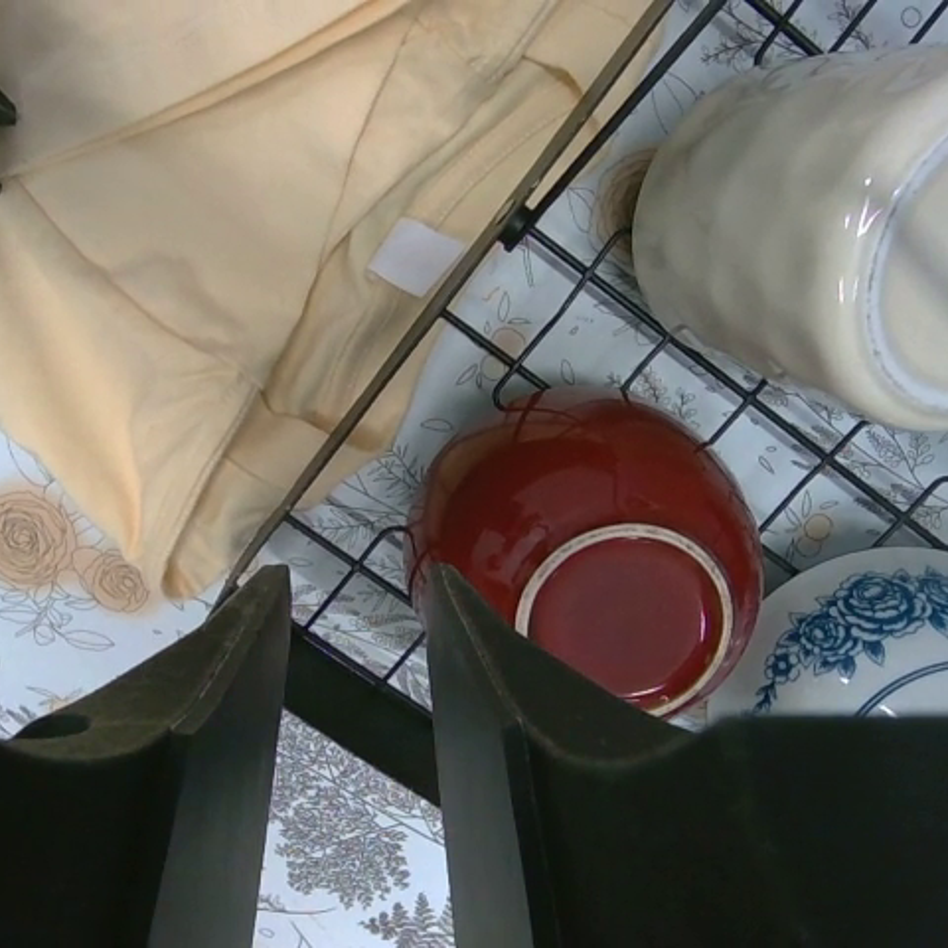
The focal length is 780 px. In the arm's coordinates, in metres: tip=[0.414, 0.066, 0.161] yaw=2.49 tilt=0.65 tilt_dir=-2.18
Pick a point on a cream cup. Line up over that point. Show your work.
Cream cup: at (808, 198)
Spot straight below the gripper: (375, 452)
Error right in the picture ≈ 0.097 m
Error up in the picture ≈ 0.075 m
Picture right, in the arm's axes = (cos(yaw), sin(yaw)) = (cos(2.49), sin(2.49)) = (-0.795, 0.606)
Picture up, in the arm's axes = (-sin(yaw), cos(yaw)) = (-0.606, -0.795)
Move = error right · picture right + error up · picture up = 0.097 · (-0.795, 0.606) + 0.075 · (-0.606, -0.795) = (-0.123, -0.001) m
Goal = tip + move = (0.414, 0.066) + (-0.123, -0.001) = (0.291, 0.065) m
Distance to move = √((-0.123)² + (-0.001)²) = 0.123 m
Already lined up (within 0.02 m)? 0.123 ≥ 0.02, so no
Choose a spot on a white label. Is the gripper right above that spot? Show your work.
White label: at (417, 257)
Spot straight below the gripper: (375, 452)
Error right in the picture ≈ 0.014 m
Error up in the picture ≈ 0.067 m
Picture right, in the arm's axes = (cos(yaw), sin(yaw)) = (cos(2.49), sin(2.49)) = (-0.795, 0.606)
Picture up, in the arm's axes = (-sin(yaw), cos(yaw)) = (-0.606, -0.795)
Move = error right · picture right + error up · picture up = 0.014 · (-0.795, 0.606) + 0.067 · (-0.606, -0.795) = (-0.052, -0.045) m
Goal = tip + move = (0.414, 0.066) + (-0.052, -0.045) = (0.362, 0.021) m
Distance to move = √((-0.052)² + (-0.045)²) = 0.069 m
Lined up (within 0.02 m)? 0.069 ≥ 0.02, so no
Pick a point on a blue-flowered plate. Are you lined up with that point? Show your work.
Blue-flowered plate: at (897, 652)
Spot straight below the gripper: (375, 452)
Error right in the picture ≈ 0.163 m
Error up in the picture ≈ -0.053 m
Picture right, in the arm's axes = (cos(yaw), sin(yaw)) = (cos(2.49), sin(2.49)) = (-0.795, 0.606)
Picture up, in the arm's axes = (-sin(yaw), cos(yaw)) = (-0.606, -0.795)
Move = error right · picture right + error up · picture up = 0.163 · (-0.795, 0.606) + (-0.053) · (-0.606, -0.795) = (-0.097, 0.141) m
Goal = tip + move = (0.414, 0.066) + (-0.097, 0.141) = (0.317, 0.207) m
Distance to move = √((-0.097)² + 0.141²) = 0.171 m
Lined up (within 0.02 m)? 0.171 ≥ 0.02, so no
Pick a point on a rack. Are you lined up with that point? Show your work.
Rack: at (522, 198)
Spot straight below the gripper: (375, 452)
Error right in the picture ≈ 0.040 m
Error up in the picture ≈ 0.080 m
Picture right, in the arm's axes = (cos(yaw), sin(yaw)) = (cos(2.49), sin(2.49)) = (-0.795, 0.606)
Picture up, in the arm's axes = (-sin(yaw), cos(yaw)) = (-0.606, -0.795)
Move = error right · picture right + error up · picture up = 0.040 · (-0.795, 0.606) + 0.080 · (-0.606, -0.795) = (-0.080, -0.039) m
Goal = tip + move = (0.414, 0.066) + (-0.080, -0.039) = (0.334, 0.027) m
Distance to move = √((-0.080)² + (-0.039)²) = 0.089 m
Lined up (within 0.02 m)? 0.089 ≥ 0.02, so no
